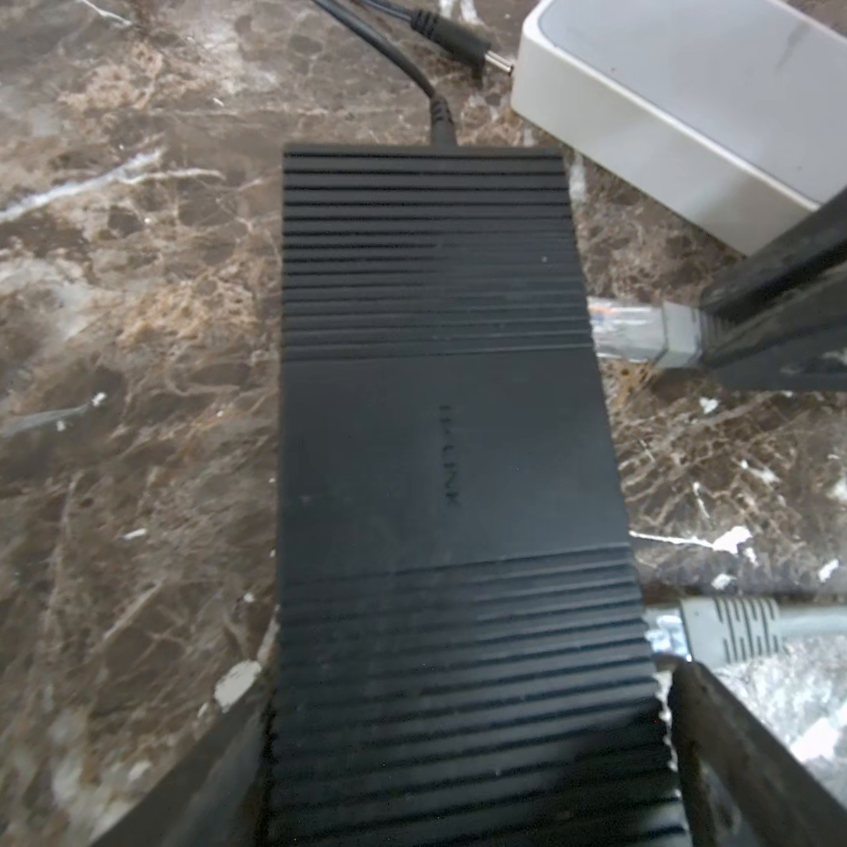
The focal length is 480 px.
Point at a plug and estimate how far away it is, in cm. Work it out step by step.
Position in the image: (618, 329)
Edges: (646, 364), (650, 305)
Size in pixels = √((650 - 646)² + (364 - 305)²) = 59 px
Physical size ≈ 1.4 cm
Distance = focal length · physical size / size in pixels = 480 · 1.4 / 59 = 11.4 cm
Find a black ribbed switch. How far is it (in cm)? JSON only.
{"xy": [442, 439], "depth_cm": 9.0}
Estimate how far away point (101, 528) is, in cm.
10.5
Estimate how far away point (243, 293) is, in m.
0.124
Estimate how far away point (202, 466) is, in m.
0.111
